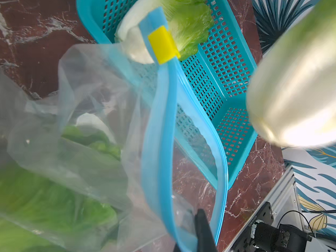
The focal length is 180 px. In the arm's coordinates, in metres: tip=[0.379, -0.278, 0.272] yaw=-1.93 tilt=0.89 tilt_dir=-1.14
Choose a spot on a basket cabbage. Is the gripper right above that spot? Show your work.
Basket cabbage: at (181, 5)
Going straight down, the gripper lands at: (88, 163)
Gap right in the picture ≈ 0.107 m
Gap up in the picture ≈ 0.248 m
Picture right, in the arm's axes = (cos(yaw), sin(yaw)) = (cos(-1.93), sin(-1.93)) = (-0.352, -0.936)
Picture up, in the arm's axes = (-sin(yaw), cos(yaw)) = (0.936, -0.352)
Move = gap right × picture right + gap up × picture up = 0.107 × (-0.352, -0.936) + 0.248 × (0.936, -0.352) = (0.194, -0.187) m
New position = tip + move = (0.379, -0.278) + (0.194, -0.187) = (0.573, -0.465) m
Distance to move = √(0.194² + (-0.187)²) = 0.269 m
Lined up (within 0.02 m)? 0.269 ≥ 0.02, so no
